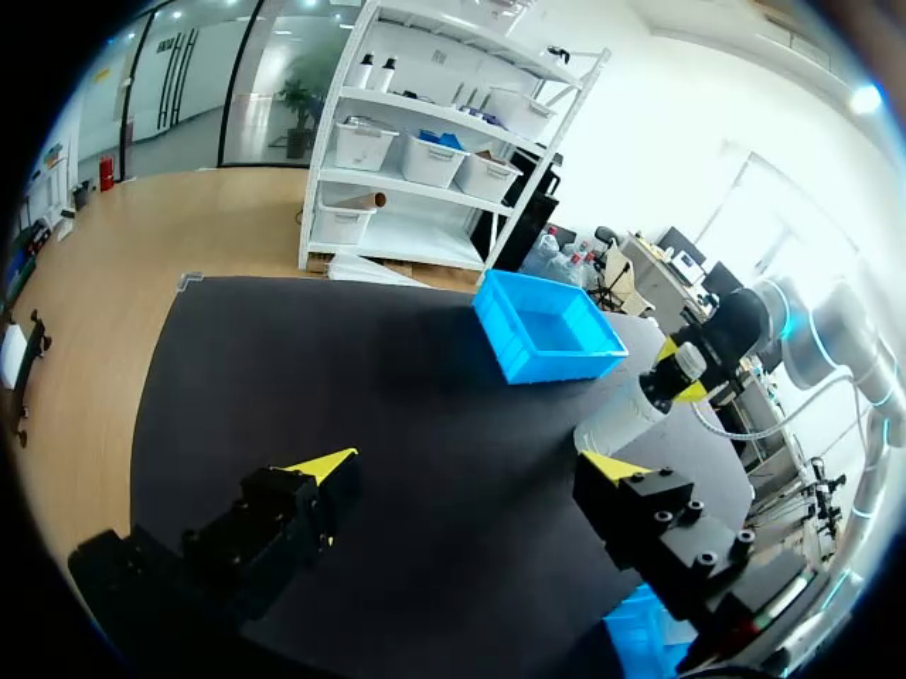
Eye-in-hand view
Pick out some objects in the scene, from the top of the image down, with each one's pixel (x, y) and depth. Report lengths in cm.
white metal shelf: [450, 115], 94.3 cm
white storage basket: [479, 176], 129.8 cm
white metal shelf: [388, 178], 113.4 cm
brown cardboard tube: [374, 200], 123.7 cm
white storage basket: [331, 224], 126.0 cm
white metal shelf: [387, 235], 154.0 cm
black computer monitor: [674, 239], 240.6 cm
blue plastic bin: [537, 328], 52.1 cm

